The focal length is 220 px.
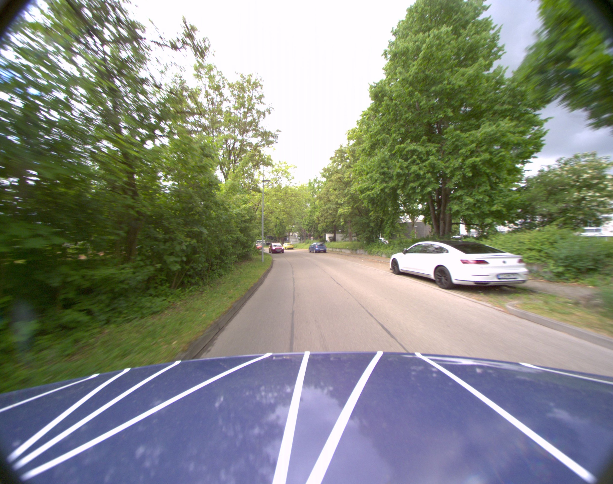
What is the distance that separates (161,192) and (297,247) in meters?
45.7

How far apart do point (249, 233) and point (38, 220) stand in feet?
48.7

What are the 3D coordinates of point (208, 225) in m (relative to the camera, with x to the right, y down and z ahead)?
(-3.39, -0.66, 7.35)

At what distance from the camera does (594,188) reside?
354 inches

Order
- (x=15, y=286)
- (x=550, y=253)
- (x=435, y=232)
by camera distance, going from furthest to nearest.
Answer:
1. (x=435, y=232)
2. (x=550, y=253)
3. (x=15, y=286)

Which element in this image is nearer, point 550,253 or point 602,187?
point 550,253

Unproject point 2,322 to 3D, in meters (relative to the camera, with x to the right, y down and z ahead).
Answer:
(-4.98, 1.28, 3.51)

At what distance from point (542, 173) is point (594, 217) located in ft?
8.21

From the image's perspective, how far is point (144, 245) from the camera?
481 cm

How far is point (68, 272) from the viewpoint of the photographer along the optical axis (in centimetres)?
335

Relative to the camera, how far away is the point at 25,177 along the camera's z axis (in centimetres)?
213

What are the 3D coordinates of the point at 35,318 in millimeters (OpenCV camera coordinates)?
(-3997, 1093, 3163)

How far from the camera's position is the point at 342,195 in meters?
20.6

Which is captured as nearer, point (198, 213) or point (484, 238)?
point (198, 213)

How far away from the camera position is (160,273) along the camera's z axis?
5.21m

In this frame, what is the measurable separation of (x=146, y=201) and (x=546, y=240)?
11.7 meters

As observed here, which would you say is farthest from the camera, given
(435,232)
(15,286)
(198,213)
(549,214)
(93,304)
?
(435,232)

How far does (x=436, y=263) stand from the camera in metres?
6.48

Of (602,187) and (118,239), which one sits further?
(602,187)

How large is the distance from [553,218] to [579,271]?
5.59 metres

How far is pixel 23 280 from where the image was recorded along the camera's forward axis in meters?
3.19

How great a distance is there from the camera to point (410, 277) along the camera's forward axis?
8.89 m

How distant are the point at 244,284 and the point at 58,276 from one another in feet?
16.4
